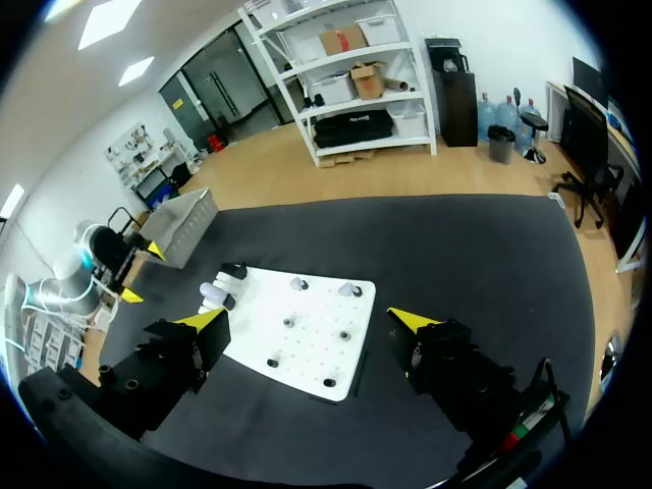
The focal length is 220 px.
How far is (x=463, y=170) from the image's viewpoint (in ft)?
4.439

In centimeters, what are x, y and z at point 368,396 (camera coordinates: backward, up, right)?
(-18.6, -17.7, 6.1)

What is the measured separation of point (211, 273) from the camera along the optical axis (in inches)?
16.72

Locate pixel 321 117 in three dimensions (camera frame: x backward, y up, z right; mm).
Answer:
(-2041, 1272, 83)

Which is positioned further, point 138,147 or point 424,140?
point 138,147

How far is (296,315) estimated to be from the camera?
284mm

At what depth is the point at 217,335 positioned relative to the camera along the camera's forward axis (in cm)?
8.8

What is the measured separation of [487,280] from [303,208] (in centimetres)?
36.6

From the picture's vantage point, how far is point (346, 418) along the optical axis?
176 millimetres

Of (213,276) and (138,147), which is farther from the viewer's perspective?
(138,147)

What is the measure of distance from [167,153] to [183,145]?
57.1 cm

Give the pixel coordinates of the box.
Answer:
(183, 213)

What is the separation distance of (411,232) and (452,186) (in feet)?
4.434

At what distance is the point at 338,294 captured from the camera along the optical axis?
0.929 feet

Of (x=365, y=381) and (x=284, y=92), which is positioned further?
(x=284, y=92)

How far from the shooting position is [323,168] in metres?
2.022

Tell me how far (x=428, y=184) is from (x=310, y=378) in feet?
5.111

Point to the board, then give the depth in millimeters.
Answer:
(306, 351), 244 millimeters

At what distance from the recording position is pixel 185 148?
415.3 centimetres
